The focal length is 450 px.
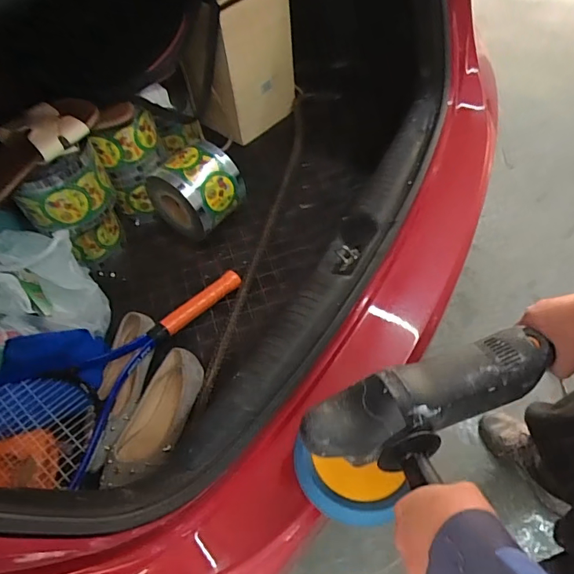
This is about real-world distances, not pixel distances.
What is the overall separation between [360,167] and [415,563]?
0.819m

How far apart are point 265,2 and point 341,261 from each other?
0.604m

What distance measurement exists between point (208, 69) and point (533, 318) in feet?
2.908

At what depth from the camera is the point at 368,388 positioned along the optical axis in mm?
476

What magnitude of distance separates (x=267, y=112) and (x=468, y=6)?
51.2 cm

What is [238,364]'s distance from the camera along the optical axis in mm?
797

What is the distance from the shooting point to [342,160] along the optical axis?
1.023 m

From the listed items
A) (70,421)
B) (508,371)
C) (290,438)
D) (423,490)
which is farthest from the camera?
(70,421)

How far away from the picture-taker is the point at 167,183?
0.874 meters

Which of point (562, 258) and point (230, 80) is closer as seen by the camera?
point (230, 80)

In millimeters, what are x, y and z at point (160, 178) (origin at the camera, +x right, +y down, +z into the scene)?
(-245, -211, 878)

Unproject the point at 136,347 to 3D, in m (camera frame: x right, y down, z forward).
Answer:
(-0.254, 0.103, 0.763)

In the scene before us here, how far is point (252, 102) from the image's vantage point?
1.119 m

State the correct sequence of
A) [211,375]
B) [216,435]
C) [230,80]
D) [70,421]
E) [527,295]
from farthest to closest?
1. [527,295]
2. [230,80]
3. [211,375]
4. [70,421]
5. [216,435]

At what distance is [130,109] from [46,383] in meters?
0.501

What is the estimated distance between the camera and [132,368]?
29.45 inches

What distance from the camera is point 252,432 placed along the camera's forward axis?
54.6cm

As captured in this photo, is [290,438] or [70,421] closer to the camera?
[290,438]

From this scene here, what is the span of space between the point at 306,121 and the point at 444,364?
903 millimetres

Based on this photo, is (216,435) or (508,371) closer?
(508,371)

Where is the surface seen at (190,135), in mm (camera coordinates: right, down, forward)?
(-248, -389, 1159)

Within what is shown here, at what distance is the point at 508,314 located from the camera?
134.0cm

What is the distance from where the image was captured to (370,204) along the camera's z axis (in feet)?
2.451
